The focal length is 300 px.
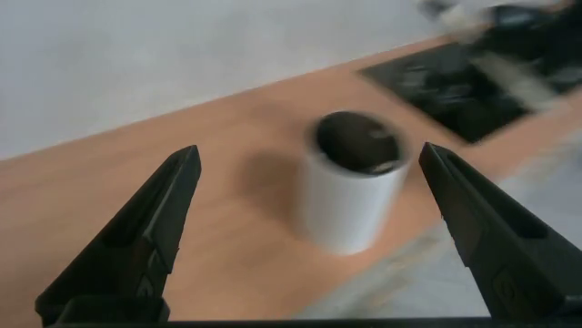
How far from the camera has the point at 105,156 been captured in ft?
2.09

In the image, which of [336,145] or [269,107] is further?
[269,107]

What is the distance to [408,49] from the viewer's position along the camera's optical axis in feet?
3.69

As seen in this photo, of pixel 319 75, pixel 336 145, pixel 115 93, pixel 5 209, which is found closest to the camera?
pixel 336 145

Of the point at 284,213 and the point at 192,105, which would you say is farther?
the point at 192,105

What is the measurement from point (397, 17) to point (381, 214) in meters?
0.91

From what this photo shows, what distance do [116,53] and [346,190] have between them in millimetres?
581

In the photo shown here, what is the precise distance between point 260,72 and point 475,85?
0.71 m

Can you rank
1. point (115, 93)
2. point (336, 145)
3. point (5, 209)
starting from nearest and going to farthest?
1. point (336, 145)
2. point (5, 209)
3. point (115, 93)

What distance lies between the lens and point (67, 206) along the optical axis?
54.3 cm

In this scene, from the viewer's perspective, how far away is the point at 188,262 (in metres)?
0.48

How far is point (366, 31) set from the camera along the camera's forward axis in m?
0.99

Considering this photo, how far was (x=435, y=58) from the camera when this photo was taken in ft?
3.55

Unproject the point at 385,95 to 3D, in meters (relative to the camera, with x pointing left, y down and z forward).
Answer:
(-0.288, -0.218, 0.884)

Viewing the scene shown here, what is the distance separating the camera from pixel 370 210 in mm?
404

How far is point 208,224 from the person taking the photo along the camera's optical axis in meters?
0.54

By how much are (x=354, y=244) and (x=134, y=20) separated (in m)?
0.62

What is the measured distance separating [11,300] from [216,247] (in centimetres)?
30.2

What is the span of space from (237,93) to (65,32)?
40.7 cm

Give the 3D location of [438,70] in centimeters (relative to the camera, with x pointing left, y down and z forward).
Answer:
(-52.1, -33.8, 101.7)

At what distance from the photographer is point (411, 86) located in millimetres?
931

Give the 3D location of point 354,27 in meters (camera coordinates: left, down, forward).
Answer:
(-0.213, -0.459, 0.962)

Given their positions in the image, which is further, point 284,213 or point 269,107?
point 269,107
